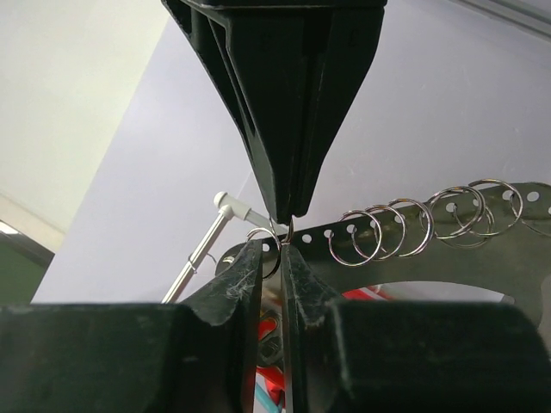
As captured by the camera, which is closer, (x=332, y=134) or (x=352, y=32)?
(x=352, y=32)

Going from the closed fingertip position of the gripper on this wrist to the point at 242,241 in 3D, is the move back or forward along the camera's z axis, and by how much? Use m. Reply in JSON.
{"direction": "forward", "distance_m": 0.610}

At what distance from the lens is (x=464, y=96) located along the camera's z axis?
69.5 centimetres

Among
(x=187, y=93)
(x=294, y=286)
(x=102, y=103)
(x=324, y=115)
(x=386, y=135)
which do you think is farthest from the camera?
(x=102, y=103)

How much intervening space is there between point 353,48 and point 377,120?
0.666m

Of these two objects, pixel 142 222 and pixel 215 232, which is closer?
pixel 215 232

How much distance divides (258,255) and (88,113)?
0.946 metres

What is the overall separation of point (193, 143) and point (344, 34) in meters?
0.743

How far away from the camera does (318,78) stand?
0.339 ft

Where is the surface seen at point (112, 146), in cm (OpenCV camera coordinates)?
(-40.7, -15.3, 83.5)

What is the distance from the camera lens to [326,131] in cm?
11.9

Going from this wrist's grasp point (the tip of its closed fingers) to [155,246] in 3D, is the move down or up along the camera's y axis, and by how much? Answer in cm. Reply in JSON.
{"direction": "down", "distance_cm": 7.6}

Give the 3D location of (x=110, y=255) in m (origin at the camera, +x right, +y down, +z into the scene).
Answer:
(-0.409, 0.118, 0.831)

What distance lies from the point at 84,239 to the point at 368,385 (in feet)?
3.118

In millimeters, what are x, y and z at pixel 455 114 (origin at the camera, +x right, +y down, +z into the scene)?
(374, -195, 698)

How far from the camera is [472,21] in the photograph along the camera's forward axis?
2.263 feet

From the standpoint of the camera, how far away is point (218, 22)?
96 millimetres

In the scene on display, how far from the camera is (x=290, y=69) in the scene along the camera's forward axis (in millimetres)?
95

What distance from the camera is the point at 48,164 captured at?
90.7cm

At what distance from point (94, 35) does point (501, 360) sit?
109.0cm

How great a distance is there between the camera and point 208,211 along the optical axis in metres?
0.793

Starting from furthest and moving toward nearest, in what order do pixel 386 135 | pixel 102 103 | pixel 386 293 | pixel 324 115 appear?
pixel 102 103 → pixel 386 135 → pixel 386 293 → pixel 324 115

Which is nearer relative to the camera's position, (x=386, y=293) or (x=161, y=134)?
(x=386, y=293)

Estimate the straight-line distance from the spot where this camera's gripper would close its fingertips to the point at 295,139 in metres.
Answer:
0.054

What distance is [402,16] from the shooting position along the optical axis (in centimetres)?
71.2

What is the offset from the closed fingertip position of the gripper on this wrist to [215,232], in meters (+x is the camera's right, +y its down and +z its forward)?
(-0.096, 0.023, 0.405)

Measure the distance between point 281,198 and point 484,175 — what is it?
2.319 feet
